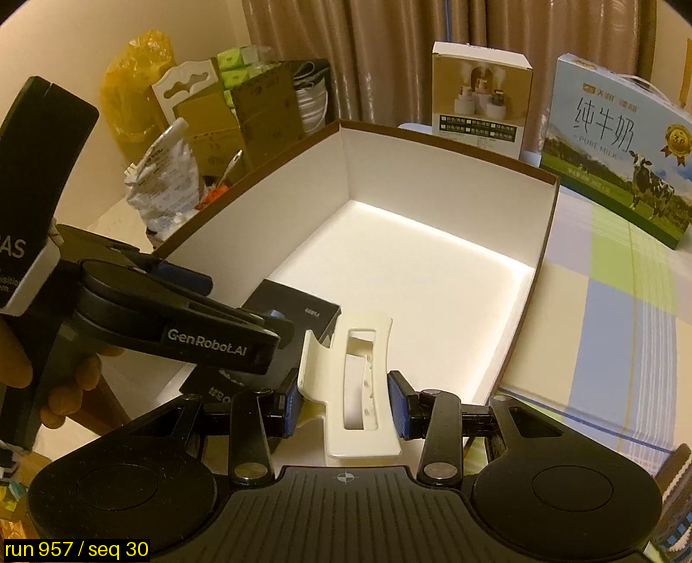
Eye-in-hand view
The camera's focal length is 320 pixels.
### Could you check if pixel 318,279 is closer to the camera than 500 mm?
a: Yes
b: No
a

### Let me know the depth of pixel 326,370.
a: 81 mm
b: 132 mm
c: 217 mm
b

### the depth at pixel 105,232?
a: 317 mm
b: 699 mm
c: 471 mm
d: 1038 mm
d

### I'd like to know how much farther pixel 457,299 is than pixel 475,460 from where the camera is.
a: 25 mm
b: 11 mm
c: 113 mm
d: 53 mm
c

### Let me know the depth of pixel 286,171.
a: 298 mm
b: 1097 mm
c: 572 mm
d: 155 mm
a

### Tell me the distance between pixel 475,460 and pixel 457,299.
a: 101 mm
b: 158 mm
b

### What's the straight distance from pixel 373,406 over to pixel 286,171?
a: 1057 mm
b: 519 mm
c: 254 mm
c

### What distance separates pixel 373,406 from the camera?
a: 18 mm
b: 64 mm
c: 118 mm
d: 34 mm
c

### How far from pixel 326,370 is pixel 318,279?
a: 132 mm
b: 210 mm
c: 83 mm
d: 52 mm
b

